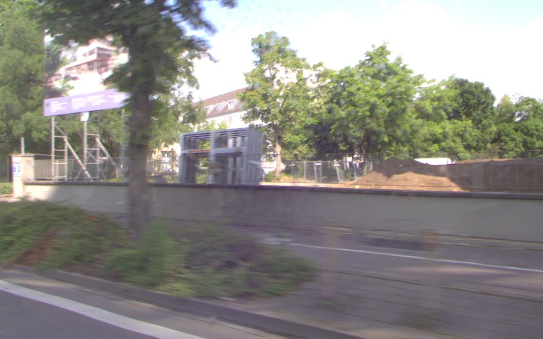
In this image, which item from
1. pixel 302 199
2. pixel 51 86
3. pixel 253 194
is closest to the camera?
pixel 302 199

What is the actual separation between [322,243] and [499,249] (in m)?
3.20

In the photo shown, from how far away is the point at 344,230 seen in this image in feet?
30.0

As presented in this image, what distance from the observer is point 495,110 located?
7872cm

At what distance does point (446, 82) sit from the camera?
62.1 m

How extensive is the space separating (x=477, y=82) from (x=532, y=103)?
1605 cm

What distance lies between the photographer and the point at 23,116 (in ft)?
85.0

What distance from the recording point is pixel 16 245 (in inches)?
300

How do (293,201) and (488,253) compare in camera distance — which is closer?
(488,253)

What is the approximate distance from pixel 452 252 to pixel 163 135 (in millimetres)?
25807

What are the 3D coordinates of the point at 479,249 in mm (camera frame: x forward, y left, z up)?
(7548, -3743, -1395)

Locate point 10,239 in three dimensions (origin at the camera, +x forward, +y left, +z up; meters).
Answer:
(7.84, 4.85, -1.24)

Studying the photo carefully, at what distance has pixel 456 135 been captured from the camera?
211ft

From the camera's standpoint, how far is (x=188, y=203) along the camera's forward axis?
11.6 m

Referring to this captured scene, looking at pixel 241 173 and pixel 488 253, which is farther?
pixel 241 173

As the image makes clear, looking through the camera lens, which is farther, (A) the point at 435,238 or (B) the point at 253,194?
(B) the point at 253,194

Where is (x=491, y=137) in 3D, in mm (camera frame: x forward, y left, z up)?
(65537, -34392, 4866)

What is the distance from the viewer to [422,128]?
5861 centimetres

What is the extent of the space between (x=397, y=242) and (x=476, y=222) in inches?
58.6

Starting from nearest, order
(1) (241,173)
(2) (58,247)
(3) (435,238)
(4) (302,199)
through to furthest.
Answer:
(2) (58,247) < (3) (435,238) < (4) (302,199) < (1) (241,173)

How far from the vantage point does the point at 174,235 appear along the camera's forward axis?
6.61 m

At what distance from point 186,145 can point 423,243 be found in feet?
29.2

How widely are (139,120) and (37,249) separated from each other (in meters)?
2.76
